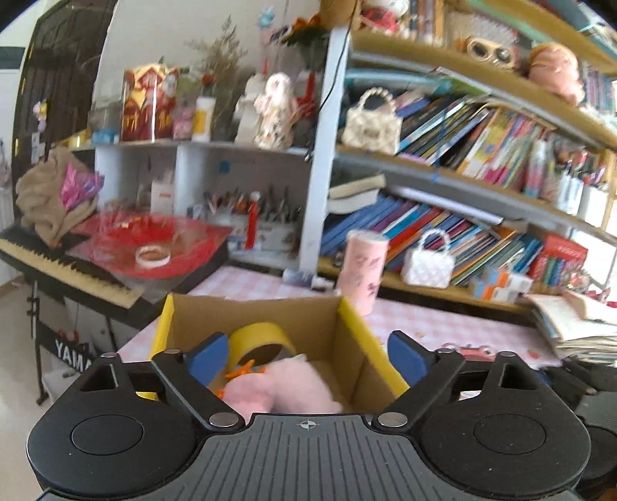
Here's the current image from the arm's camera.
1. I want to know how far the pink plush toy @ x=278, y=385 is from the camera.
28.5 cm
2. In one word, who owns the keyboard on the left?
Unknown.
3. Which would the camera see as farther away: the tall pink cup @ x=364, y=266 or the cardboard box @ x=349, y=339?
The tall pink cup
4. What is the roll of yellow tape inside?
The roll of yellow tape is inside the open cardboard box.
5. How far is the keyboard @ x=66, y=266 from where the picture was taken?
52.1 cm
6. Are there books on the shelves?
Yes, the shelves hold many books.
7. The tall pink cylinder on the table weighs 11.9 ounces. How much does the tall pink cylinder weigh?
11.9 ounces
